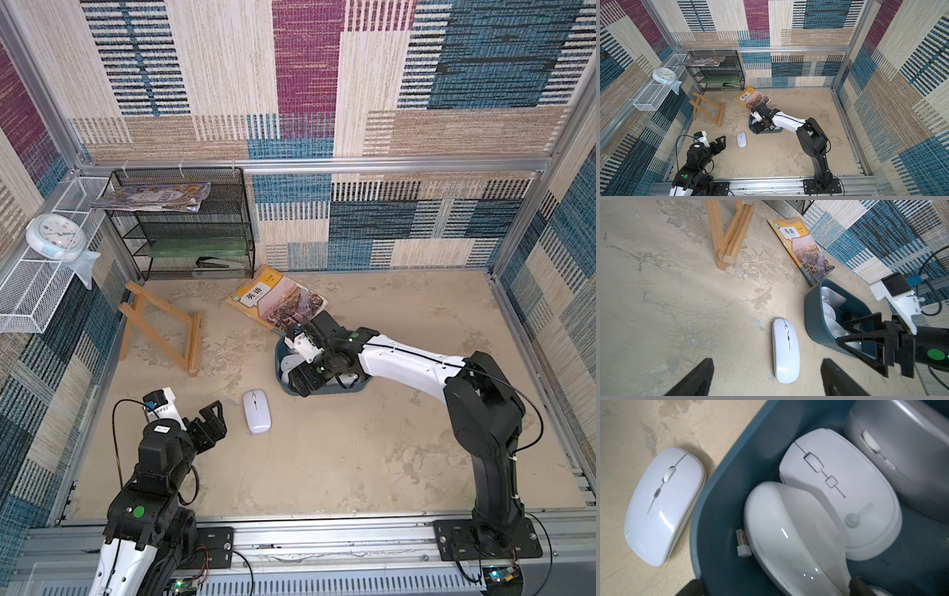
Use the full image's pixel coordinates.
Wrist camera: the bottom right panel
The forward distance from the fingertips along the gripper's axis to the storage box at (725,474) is 0.03 m.
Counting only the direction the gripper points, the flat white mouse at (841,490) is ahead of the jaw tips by 0.04 m.
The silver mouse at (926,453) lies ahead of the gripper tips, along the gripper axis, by 0.03 m.
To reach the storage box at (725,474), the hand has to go left.
